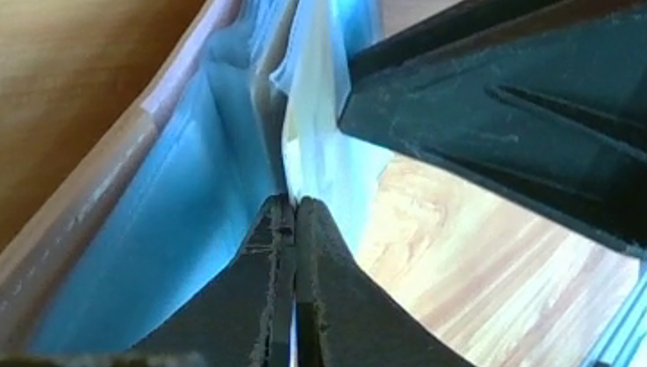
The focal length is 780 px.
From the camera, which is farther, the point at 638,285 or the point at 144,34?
the point at 638,285

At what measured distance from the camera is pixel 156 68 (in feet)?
0.511

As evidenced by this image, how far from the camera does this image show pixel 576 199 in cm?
19.1

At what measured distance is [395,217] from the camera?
0.261m

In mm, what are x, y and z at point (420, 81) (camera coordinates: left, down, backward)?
(-22, -24, -179)

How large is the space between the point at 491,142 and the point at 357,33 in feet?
0.150

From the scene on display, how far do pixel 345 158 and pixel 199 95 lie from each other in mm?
62

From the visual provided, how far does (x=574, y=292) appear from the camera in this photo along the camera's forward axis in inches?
19.84

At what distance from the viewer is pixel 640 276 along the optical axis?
28.37 inches

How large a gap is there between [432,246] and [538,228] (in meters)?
0.138

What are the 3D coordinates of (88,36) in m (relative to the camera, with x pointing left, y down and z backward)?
(0.043, -0.027, -0.140)

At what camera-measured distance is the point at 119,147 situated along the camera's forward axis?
13.5 centimetres

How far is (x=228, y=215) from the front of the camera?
0.157 m

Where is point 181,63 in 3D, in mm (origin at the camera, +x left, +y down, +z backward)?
(26, -22, -143)

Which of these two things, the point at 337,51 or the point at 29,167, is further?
the point at 337,51

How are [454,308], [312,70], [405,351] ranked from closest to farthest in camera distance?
[405,351] < [312,70] < [454,308]

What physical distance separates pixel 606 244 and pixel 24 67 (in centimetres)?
13.5

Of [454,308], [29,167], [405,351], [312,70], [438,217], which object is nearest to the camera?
[405,351]

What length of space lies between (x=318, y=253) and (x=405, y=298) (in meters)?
0.171

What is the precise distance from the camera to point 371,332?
0.281ft

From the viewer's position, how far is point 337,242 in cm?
12.0

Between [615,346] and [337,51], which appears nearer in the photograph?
[337,51]

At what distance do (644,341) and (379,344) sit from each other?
0.781 m
